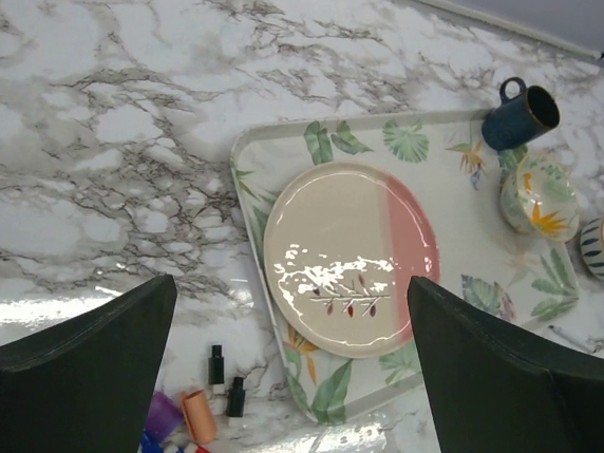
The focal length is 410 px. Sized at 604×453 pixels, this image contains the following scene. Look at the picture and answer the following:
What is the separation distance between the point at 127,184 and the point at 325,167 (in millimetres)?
197

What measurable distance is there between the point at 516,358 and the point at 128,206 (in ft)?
1.189

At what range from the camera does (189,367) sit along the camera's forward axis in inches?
14.18

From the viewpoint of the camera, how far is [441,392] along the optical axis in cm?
11.1

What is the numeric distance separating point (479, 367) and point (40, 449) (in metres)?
0.088

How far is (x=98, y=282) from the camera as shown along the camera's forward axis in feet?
1.148

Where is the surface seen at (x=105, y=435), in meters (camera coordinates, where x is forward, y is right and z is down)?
(0.099, -0.047, 0.050)

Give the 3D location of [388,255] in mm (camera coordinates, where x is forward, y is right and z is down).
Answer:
(453, 94, 31)

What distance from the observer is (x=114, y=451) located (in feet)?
0.339

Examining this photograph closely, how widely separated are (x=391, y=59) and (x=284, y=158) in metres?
0.236

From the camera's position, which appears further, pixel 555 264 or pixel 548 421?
pixel 555 264

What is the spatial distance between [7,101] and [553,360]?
43.5 cm

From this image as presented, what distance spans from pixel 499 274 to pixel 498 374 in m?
0.499

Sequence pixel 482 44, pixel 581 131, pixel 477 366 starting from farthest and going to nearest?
1. pixel 581 131
2. pixel 482 44
3. pixel 477 366

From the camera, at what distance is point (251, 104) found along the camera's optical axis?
45.4 centimetres

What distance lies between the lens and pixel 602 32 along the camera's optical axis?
75.7 centimetres

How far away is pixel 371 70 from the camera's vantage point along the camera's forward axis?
53.9cm

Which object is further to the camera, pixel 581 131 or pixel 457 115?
pixel 581 131

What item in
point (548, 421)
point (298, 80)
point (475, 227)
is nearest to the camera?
point (548, 421)

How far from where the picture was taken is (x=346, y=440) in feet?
1.305

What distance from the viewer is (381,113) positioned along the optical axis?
1.724 ft

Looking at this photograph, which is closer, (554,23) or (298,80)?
(298,80)

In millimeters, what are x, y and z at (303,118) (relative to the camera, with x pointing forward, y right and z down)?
(476, 2, -123)
